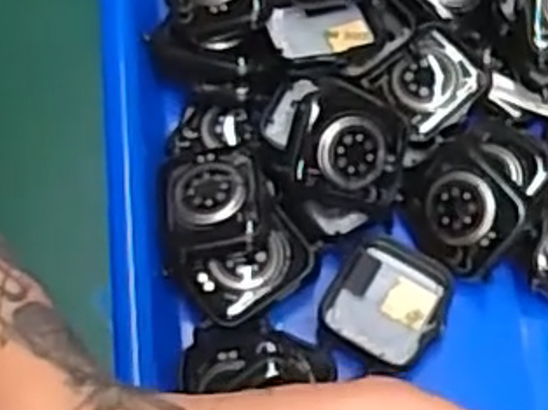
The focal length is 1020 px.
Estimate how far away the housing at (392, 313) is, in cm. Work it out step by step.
Edge pixels: (435, 261), (367, 372)
True size ≈ 4.5 cm
Apparent size = sqrt((435 - 367)^2 + (372 - 261)^2) = 130 px
Distance = focal length * true size / apparent size = 1020 * 4.5 / 130 = 35.3 cm
